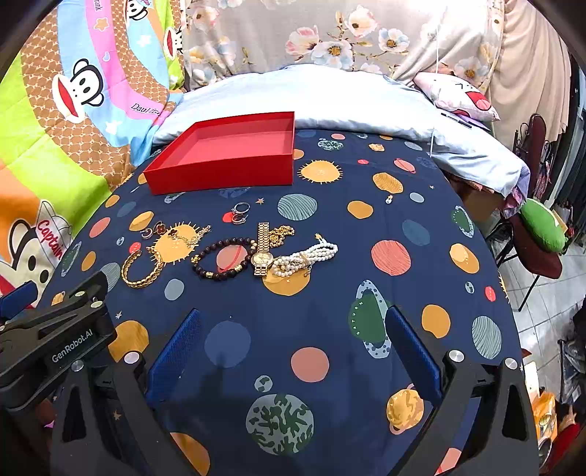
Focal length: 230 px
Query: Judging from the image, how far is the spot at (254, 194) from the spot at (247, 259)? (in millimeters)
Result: 114 mm.
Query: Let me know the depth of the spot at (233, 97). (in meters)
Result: 0.638 m.
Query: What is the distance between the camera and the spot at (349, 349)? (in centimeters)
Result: 16.9 cm.
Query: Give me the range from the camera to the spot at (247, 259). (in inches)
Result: 9.1 in.
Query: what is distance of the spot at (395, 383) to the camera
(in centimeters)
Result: 14.6 cm.
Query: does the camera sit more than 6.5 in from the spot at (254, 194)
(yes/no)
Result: Yes.
